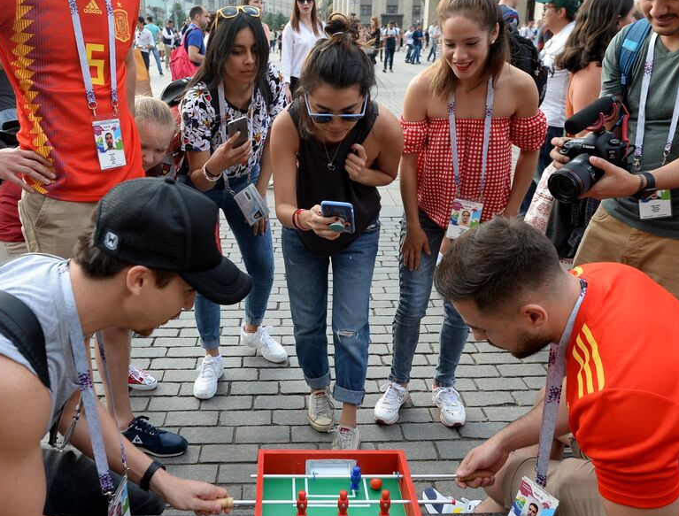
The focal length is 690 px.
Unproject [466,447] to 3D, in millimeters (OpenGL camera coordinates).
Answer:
(680, -1020, -3695)

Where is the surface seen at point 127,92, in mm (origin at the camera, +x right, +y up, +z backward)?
(-1056, 820, -3470)

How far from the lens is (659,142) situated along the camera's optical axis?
126 inches

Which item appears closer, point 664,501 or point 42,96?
point 664,501

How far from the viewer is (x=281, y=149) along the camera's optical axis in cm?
336

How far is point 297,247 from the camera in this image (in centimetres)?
348

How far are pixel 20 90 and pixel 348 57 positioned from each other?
143 centimetres

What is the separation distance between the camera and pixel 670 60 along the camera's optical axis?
10.2 ft

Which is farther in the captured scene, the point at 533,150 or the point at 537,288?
the point at 533,150

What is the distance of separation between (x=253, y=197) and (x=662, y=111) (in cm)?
209

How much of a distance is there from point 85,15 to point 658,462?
2.78 m

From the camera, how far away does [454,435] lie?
3821 mm

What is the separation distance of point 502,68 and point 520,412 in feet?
6.45

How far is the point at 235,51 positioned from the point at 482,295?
7.23 feet

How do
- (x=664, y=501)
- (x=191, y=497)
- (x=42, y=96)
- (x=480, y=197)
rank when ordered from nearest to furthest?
(x=664, y=501), (x=191, y=497), (x=42, y=96), (x=480, y=197)

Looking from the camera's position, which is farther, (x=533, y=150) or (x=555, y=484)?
(x=533, y=150)

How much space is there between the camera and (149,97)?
4.09 meters

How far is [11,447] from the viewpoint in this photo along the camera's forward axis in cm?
170

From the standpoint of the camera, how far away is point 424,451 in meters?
3.65

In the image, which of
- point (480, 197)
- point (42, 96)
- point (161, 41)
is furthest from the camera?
point (161, 41)

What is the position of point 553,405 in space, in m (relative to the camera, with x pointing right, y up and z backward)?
(0.75, -0.52, -2.42)

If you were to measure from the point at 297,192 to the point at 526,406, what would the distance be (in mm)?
1943

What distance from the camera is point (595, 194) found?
2960 millimetres
